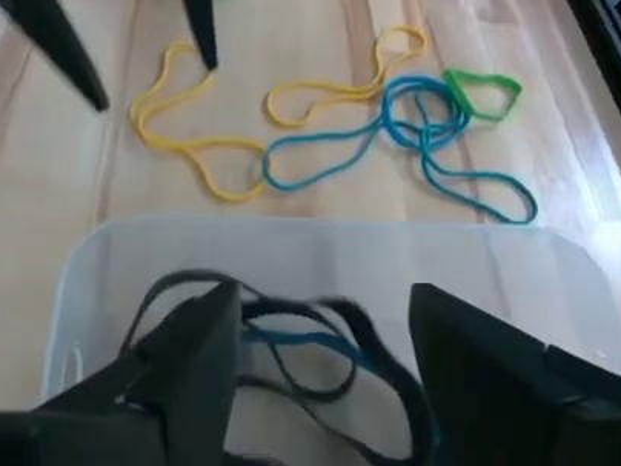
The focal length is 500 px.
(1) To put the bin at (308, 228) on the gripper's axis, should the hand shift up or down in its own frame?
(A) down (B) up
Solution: (A) down
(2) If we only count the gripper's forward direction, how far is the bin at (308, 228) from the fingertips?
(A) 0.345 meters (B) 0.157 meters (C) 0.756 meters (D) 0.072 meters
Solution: (B) 0.157 meters
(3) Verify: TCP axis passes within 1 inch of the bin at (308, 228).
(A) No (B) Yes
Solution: (A) No
